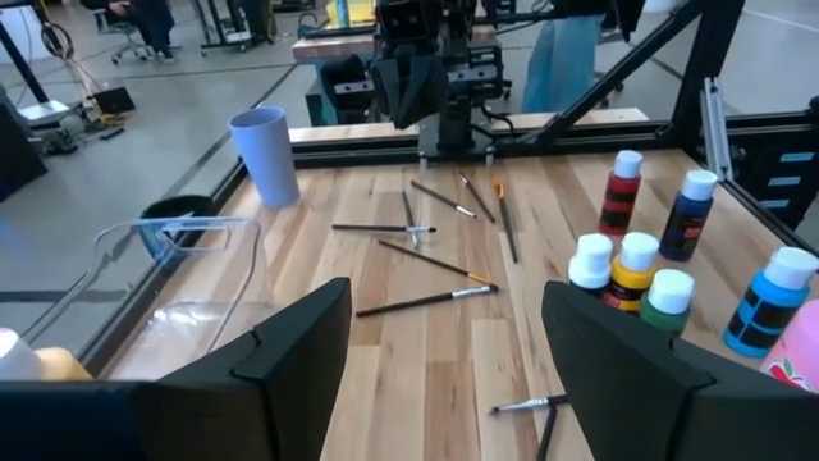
[request] To keep a napkin apart from the paint bottle @ (x=695, y=196), which side of the photo, left or right, should it be placed on?
[reply] Left.
[request] For someone standing in front of the camera and facing it, is the pink bottle @ (x=791, y=360) to their left or right?
[reply] Left.
[request] Would lifting the pink bottle @ (x=791, y=360) straight up in the picture leave it on the left side of the image?
[reply] No.
[request] Suppose the image is mirrored top-to-bottom; is the pink bottle @ (x=791, y=360) then positioned higher in it than the yellow-orange bottle @ (x=632, y=264)?
[reply] Yes.
[request] Suppose the picture is rotated 180 degrees. Which side of the gripper would the yellow-orange bottle @ (x=632, y=264) then be on, left or right?
[reply] Left.
